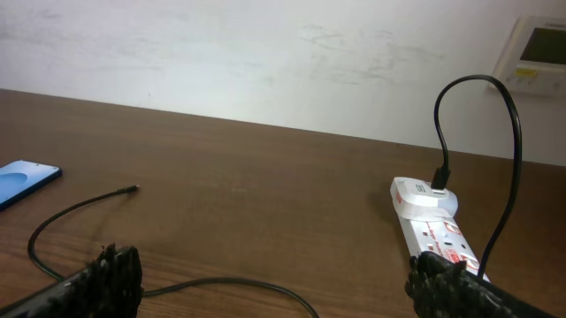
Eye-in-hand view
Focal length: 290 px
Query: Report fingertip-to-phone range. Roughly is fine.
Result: 45 cm
